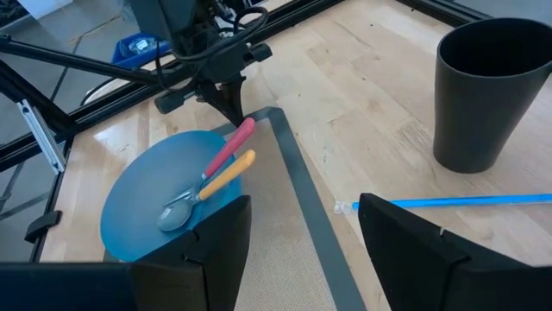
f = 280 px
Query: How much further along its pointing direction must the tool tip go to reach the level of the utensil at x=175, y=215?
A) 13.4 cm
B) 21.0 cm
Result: B
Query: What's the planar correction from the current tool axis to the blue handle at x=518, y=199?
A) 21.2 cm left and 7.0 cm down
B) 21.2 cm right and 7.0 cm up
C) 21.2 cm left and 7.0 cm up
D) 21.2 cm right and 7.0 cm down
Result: D
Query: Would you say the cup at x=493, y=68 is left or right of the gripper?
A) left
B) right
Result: B
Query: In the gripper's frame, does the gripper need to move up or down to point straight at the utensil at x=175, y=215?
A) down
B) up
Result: A
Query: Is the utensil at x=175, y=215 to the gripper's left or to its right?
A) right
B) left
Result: B
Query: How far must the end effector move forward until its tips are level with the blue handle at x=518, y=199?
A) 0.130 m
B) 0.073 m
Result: A
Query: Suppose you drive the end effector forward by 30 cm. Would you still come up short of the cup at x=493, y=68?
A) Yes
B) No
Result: B
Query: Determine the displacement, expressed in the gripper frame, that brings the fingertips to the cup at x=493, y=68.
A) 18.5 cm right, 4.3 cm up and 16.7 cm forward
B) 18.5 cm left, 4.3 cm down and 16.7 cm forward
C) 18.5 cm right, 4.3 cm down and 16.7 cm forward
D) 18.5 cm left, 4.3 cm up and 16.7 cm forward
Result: A
